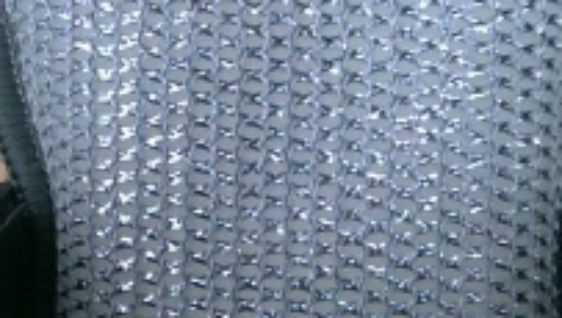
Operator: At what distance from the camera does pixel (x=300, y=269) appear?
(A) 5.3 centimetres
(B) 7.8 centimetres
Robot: B
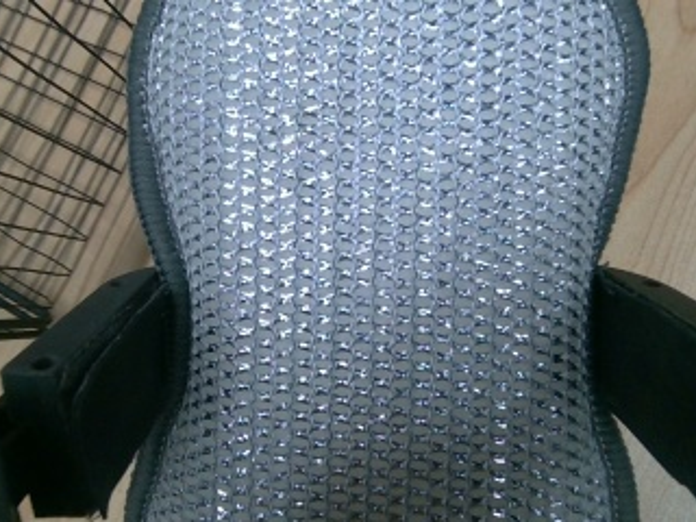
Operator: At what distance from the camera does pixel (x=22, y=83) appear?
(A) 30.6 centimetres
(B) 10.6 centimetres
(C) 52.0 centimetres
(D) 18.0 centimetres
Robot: D
